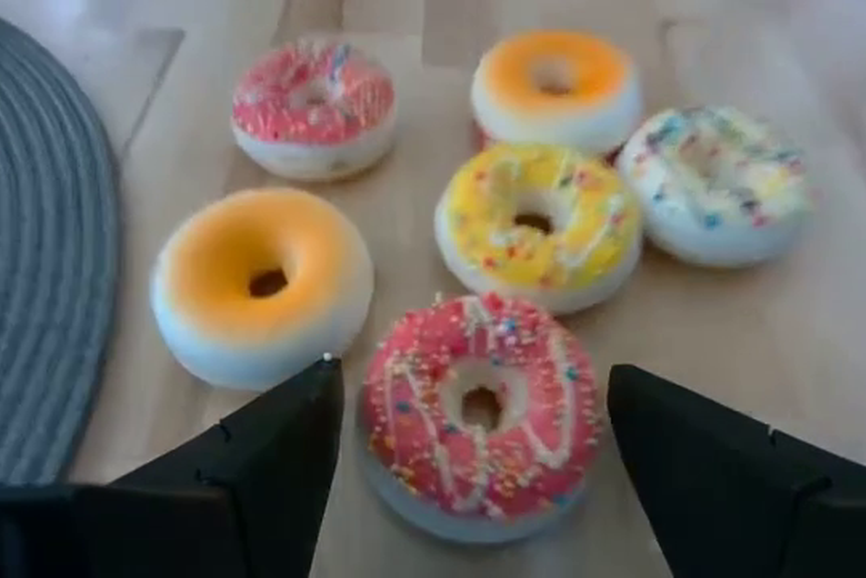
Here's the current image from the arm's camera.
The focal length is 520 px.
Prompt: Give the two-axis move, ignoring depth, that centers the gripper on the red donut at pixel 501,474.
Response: Go 0.1 centimetres to the right and 0.6 centimetres down.

